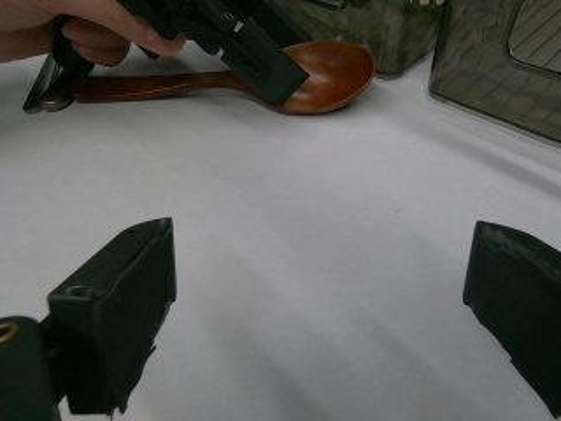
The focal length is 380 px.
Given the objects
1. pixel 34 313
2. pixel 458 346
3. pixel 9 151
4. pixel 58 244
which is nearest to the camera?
pixel 458 346

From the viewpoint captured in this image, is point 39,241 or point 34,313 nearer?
point 34,313

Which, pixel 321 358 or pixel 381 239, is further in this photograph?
pixel 381 239

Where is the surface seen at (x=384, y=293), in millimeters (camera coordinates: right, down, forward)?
(37, 29, 133)

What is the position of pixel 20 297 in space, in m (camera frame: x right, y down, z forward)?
(-0.103, 0.034, 0.149)

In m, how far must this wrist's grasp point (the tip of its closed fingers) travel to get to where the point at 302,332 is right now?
0.038

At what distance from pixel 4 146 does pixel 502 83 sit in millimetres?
263

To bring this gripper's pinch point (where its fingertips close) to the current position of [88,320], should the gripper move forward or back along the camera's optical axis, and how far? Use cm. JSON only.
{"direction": "back", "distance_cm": 5.2}

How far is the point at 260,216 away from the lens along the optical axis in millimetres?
162

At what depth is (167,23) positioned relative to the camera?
167 millimetres

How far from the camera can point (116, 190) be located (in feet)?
0.600

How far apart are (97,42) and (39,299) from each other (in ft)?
0.448

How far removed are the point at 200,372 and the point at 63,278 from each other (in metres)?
0.073

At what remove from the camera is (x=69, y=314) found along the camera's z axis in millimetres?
61

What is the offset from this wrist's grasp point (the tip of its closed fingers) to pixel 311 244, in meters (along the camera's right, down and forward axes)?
(0.003, 0.007, 0.038)

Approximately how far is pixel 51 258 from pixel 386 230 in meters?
0.139

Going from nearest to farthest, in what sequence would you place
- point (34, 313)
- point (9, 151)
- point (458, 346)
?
1. point (458, 346)
2. point (34, 313)
3. point (9, 151)

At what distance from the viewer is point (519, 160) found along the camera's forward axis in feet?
0.546

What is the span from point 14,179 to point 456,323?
0.706 ft

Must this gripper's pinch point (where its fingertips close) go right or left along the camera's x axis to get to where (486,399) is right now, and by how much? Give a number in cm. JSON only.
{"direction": "right", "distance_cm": 5.0}

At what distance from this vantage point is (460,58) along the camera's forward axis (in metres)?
0.178

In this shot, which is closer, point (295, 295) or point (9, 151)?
point (295, 295)

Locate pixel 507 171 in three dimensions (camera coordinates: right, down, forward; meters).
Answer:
(0.098, -0.017, 0.163)

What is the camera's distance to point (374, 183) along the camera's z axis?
0.167 metres

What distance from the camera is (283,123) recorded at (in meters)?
0.201

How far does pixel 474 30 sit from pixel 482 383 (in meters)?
0.143

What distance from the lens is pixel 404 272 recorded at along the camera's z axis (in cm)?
13.8
